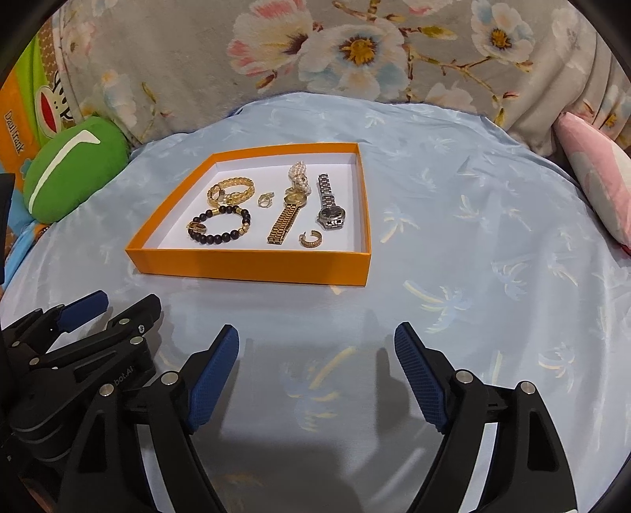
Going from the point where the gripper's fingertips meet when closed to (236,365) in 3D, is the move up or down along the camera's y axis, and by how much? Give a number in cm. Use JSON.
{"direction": "down", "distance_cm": 2.3}

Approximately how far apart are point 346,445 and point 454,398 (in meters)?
0.07

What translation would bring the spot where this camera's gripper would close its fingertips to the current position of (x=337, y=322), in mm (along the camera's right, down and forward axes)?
(12, -1, 21)

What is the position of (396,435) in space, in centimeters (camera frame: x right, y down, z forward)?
(4.0, 8.7, 9.8)

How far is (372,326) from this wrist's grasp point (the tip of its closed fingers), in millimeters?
37

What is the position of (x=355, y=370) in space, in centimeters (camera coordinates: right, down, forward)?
(2.1, 5.9, 12.7)

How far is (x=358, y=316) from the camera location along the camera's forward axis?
0.15 metres

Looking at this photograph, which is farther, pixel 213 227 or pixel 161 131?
pixel 161 131

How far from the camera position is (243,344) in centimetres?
14.2

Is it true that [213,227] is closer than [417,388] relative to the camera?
No

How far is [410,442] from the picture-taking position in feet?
0.31

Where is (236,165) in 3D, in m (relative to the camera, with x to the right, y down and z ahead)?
(-0.115, -0.143, 0.316)

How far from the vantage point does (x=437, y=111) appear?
401 mm

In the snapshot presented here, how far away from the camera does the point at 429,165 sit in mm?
294

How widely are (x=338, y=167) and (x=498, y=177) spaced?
0.844ft

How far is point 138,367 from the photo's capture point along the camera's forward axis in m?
0.08

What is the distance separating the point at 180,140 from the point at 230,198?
35.2 centimetres

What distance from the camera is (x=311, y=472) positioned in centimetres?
8.8

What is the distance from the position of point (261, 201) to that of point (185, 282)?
0.12m

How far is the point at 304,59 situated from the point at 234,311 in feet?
1.56

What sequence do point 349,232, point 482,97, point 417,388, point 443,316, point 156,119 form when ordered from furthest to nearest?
point 156,119 > point 482,97 > point 349,232 > point 443,316 > point 417,388

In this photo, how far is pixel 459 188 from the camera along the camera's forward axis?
0.814 ft

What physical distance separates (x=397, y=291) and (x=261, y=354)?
0.327 ft

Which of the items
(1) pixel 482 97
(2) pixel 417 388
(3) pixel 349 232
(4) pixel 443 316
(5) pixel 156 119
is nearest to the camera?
(2) pixel 417 388

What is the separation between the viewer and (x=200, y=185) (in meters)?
0.28

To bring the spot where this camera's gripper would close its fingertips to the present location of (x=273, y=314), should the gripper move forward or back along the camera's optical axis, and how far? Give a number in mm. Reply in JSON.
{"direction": "forward", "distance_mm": 27}

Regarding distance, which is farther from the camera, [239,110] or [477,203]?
[239,110]
